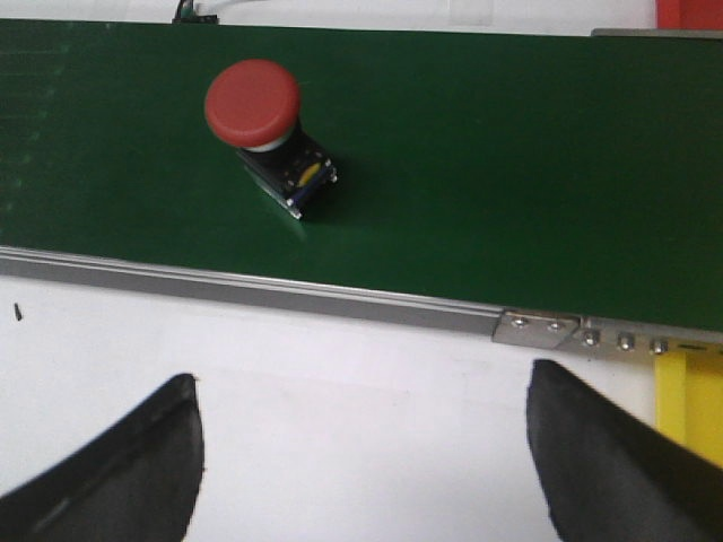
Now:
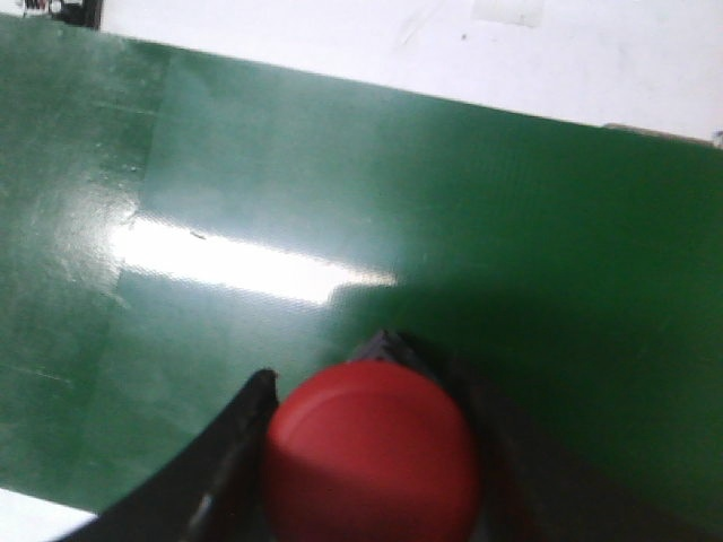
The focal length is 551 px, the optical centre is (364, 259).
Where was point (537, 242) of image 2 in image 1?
[505, 98]
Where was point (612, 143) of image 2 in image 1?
[542, 44]
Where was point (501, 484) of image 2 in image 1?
on the gripper
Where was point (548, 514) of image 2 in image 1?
on the gripper
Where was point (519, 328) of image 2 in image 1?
[500, 144]
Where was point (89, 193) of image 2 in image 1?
hidden
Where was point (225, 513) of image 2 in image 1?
on the gripper
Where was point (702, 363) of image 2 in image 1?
[611, 147]
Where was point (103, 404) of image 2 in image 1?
[255, 215]
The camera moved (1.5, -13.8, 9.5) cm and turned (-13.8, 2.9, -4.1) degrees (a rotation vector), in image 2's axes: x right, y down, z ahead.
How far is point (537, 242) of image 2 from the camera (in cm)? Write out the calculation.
Same point in image 1: (505, 98)
Lens distortion: small
Without the rotation = (505, 98) rotated by (13.8, -2.9, 4.1) degrees = (506, -46)
Shift in y = -46 - 242 = -288 px
Pixels from centre = -46 - 259 = -305 px
Depth = (focal length × move down - pixels from centre × move ahead) / shift = (551 × (-13.8) - (-305) × 9.5) / (-288) = (-7603.8 - (-2897.5)) / (-288) = -4706.3 / (-288) = 16.3 cm
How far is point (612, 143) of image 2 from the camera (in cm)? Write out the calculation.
Same point in image 1: (542, 44)
Lens distortion: small
Without the rotation = (542, 44) rotated by (13.8, -2.9, 4.1) degrees = (555, -108)
Shift in y = -108 - 143 = -251 px
Pixels from centre = -108 - 259 = -367 px
Depth = (focal length × move down - pixels from centre × move ahead) / shift = (551 × (-13.8) - (-367) × 9.5) / (-251) = (-7603.8 - (-3486.5)) / (-251) = -4117.3 / (-251) = 16.4 cm
